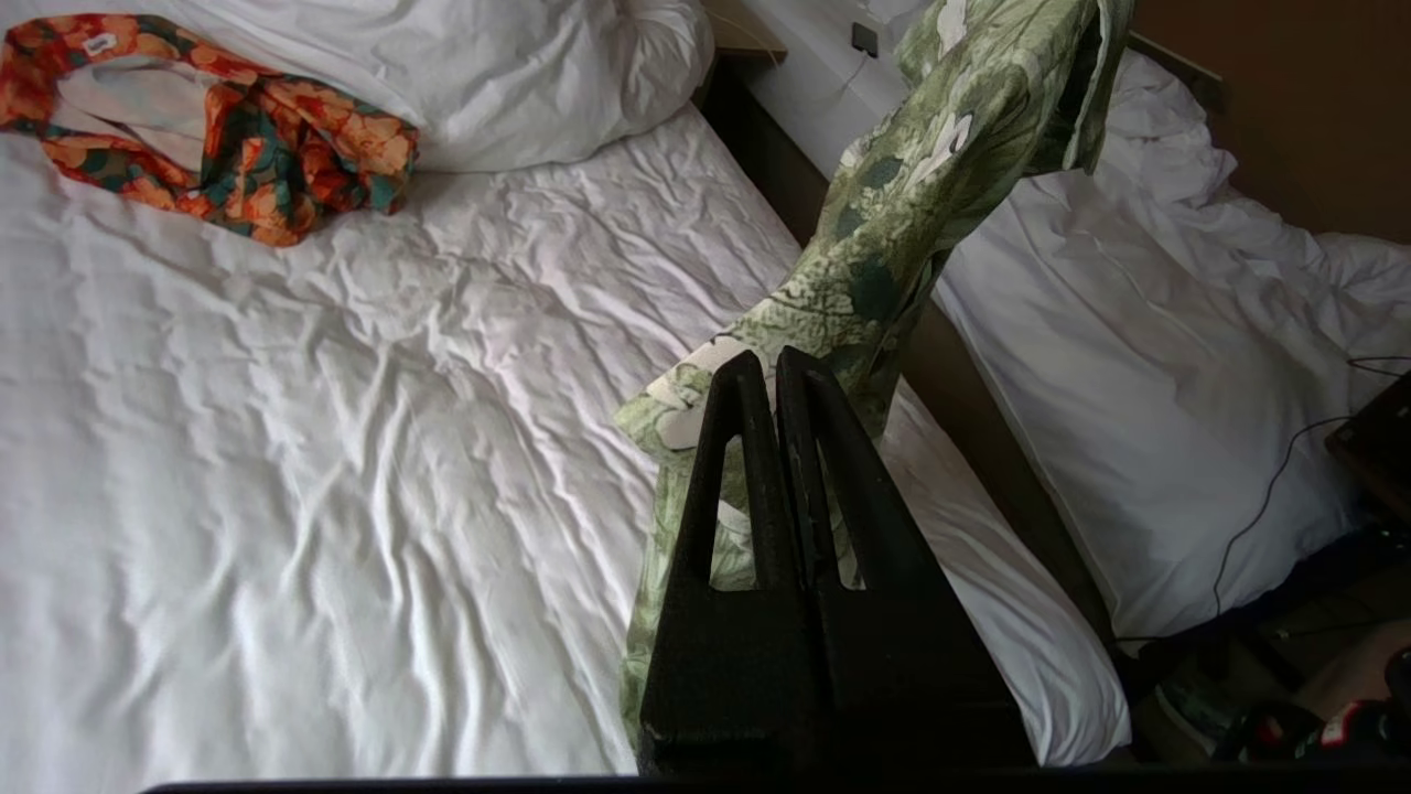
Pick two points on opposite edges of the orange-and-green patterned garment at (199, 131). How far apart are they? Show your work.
Actual size: about 20.5 cm
Edge pixels: (173, 209), (228, 51)
Apparent size = sqrt((228 - 173)^2 + (209 - 51)^2) = 167 px
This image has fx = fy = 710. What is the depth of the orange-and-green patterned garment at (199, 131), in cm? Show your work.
Depth = focal length * actual size / apparent size = 710 * 20.5 / 167 = 87.2 cm
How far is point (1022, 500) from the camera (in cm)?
153.6
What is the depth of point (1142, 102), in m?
1.61
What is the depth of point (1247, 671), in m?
1.56
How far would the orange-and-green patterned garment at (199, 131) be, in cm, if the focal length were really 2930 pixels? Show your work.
Depth = focal length * actual size / apparent size = 2930 * 20.5 / 167 = 359.7 cm
